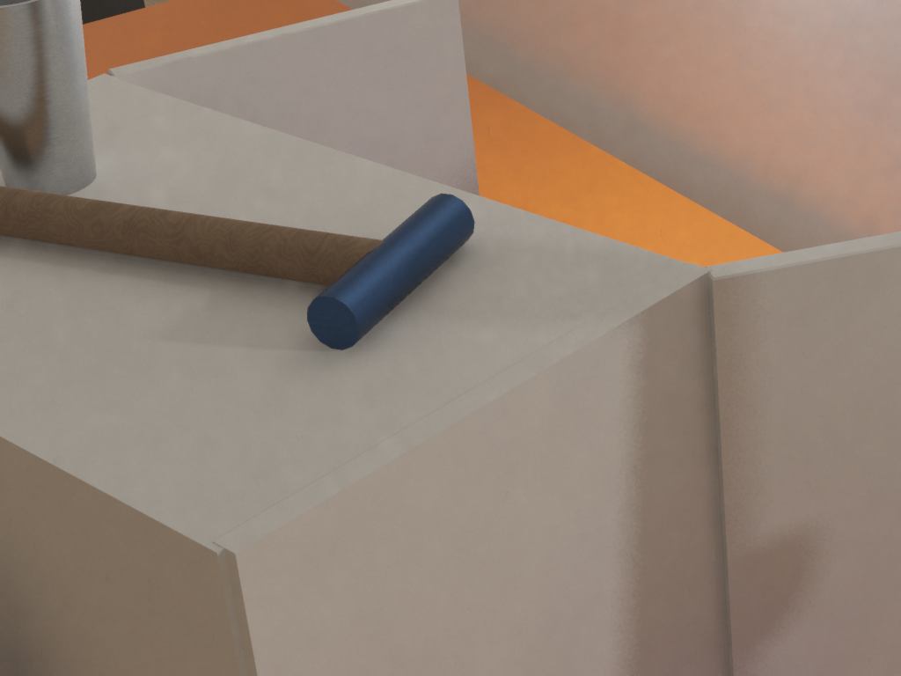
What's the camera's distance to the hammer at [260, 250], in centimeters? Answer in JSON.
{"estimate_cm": 102.0}
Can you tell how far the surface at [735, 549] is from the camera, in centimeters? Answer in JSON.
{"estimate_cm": 105.8}
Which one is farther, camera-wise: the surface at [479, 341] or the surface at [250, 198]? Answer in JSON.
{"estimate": "surface at [250, 198]"}
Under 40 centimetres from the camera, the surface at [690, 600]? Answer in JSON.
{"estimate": false}
